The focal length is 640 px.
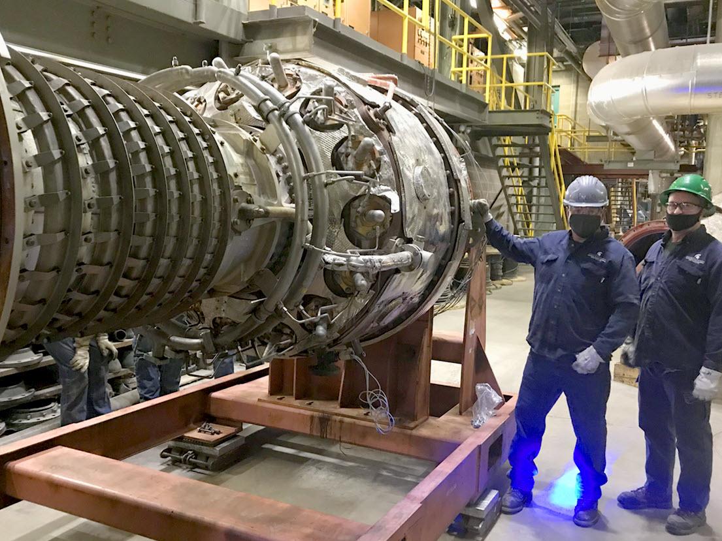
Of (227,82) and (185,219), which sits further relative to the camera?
(227,82)

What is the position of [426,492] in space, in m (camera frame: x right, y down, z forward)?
(0.24, 0.82, 2.38)

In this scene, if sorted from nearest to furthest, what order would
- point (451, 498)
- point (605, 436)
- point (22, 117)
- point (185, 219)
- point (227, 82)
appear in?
point (22, 117), point (185, 219), point (227, 82), point (451, 498), point (605, 436)

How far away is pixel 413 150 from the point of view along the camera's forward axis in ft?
8.70

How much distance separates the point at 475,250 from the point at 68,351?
2299 mm

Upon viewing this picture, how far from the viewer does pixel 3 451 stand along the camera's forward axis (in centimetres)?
260

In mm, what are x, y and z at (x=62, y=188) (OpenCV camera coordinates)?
(-641, -175, 1382)

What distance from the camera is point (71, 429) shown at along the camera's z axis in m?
2.86

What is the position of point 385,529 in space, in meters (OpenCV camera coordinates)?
(0.08, 0.84, 2.08)

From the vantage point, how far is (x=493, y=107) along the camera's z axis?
34.7ft

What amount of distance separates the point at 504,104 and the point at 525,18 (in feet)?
9.68

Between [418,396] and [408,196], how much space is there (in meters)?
1.20

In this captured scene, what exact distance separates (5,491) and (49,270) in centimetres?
161

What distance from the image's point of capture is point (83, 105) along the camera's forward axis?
1.51 metres

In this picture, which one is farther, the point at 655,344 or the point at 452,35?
the point at 452,35

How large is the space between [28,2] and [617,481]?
4172 millimetres

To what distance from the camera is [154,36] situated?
14.1 feet

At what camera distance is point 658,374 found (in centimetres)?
320

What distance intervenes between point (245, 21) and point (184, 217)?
353cm

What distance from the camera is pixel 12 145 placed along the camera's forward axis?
1.15m

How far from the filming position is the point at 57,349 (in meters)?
3.55

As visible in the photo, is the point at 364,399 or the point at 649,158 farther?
the point at 649,158

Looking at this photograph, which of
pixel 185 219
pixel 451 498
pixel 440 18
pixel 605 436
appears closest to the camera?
pixel 185 219
